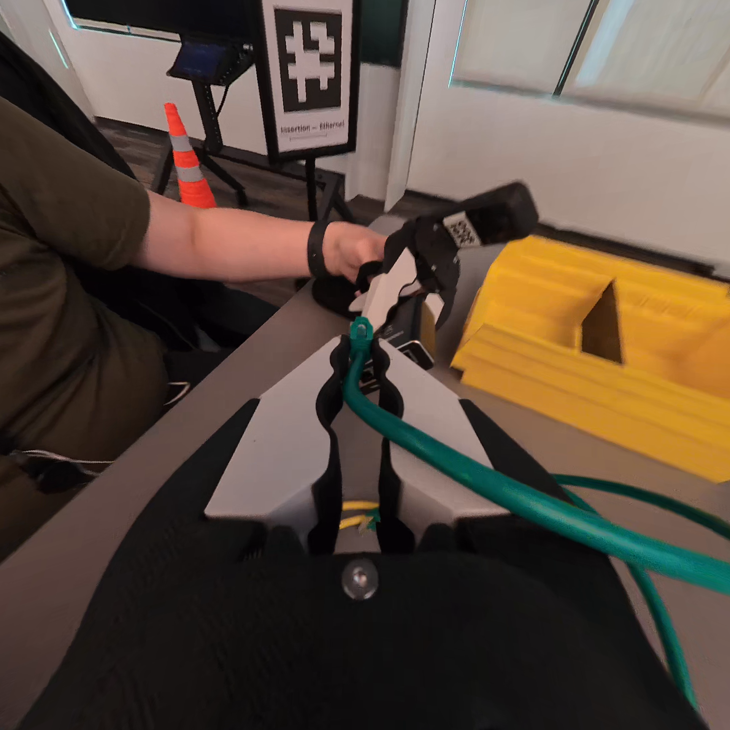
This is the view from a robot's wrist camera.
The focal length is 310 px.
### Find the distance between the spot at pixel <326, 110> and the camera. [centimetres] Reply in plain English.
The camera sees the spot at pixel <326, 110> at a depth of 71.4 cm.

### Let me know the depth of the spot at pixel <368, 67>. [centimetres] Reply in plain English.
Measured from the camera, the spot at pixel <368, 67> is 204.9 cm away.

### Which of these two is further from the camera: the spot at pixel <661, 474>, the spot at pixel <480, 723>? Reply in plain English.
Depth comparison of the spot at pixel <661, 474> and the spot at pixel <480, 723>: the farther is the spot at pixel <661, 474>.

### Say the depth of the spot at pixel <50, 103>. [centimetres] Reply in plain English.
Measured from the camera, the spot at pixel <50, 103> is 44.4 cm away.

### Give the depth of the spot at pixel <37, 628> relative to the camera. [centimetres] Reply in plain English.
From where the picture was taken, the spot at pixel <37, 628> is about 20.1 cm away.

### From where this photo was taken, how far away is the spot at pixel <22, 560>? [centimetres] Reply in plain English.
The photo places the spot at pixel <22, 560> at a depth of 22.5 cm.

